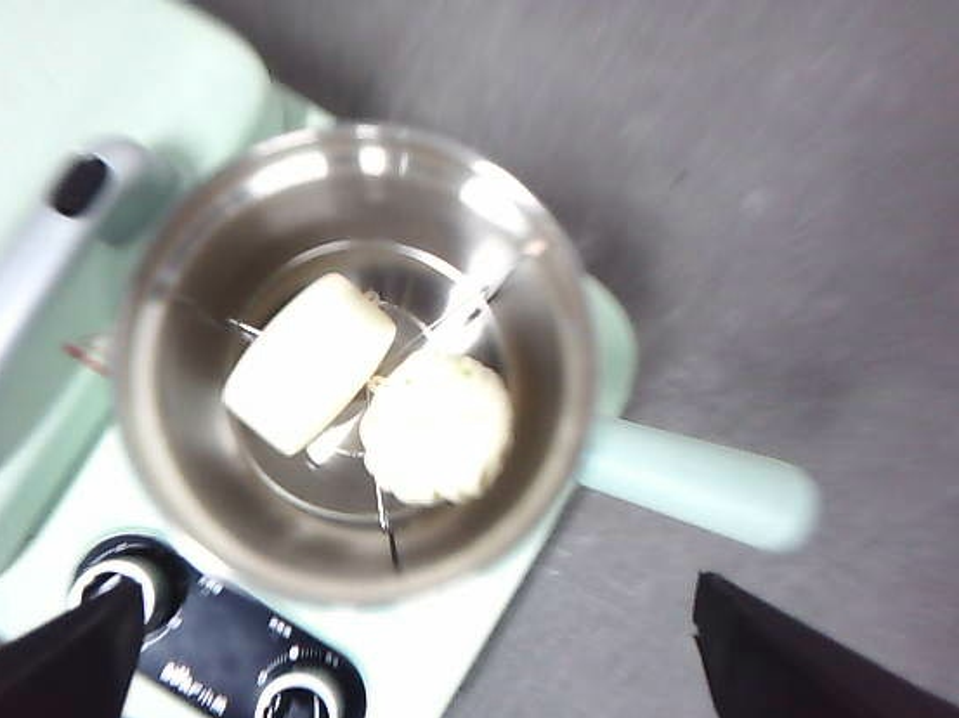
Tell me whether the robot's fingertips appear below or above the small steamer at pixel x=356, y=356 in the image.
below

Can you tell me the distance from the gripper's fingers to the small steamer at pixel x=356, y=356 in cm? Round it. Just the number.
15

